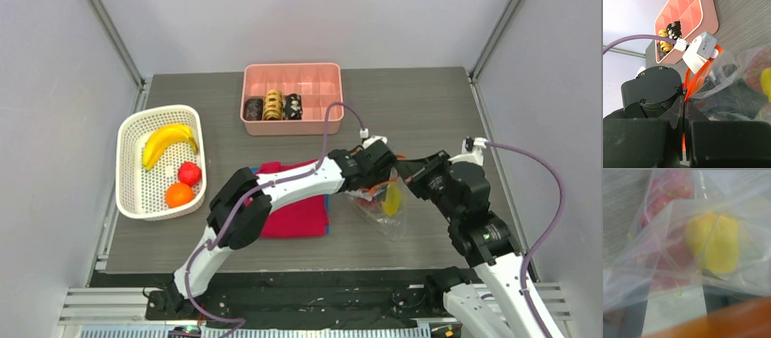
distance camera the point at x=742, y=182 About 7.2 in.
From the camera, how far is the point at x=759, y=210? About 8.0 in.
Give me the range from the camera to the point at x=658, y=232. About 6.2 in.
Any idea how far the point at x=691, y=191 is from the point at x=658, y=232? About 2.5 in.
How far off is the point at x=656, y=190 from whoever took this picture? About 5.9 in.
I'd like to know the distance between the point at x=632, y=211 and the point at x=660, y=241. About 1.8 in.
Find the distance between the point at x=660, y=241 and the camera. About 6.3 in.
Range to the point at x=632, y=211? About 6.0 in.
